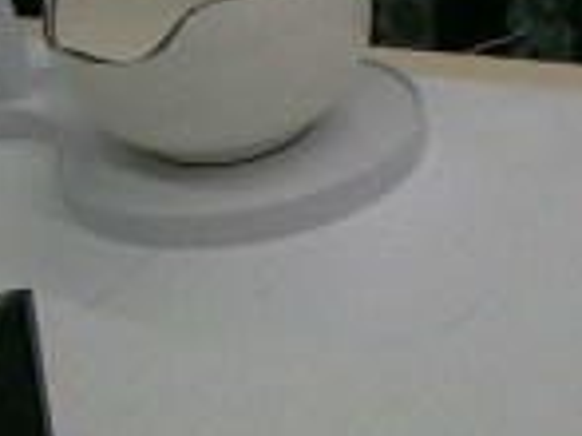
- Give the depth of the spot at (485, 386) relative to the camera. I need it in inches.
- Approximately 9.8in.
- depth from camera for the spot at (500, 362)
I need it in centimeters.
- Approximately 25.6cm.
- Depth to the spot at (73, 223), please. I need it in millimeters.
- Approximately 372mm.
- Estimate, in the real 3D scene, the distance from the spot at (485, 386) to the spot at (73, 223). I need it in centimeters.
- Approximately 19.8cm.
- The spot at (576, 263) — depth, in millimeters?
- Approximately 294mm.
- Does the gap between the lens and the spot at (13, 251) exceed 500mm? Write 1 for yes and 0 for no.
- 0
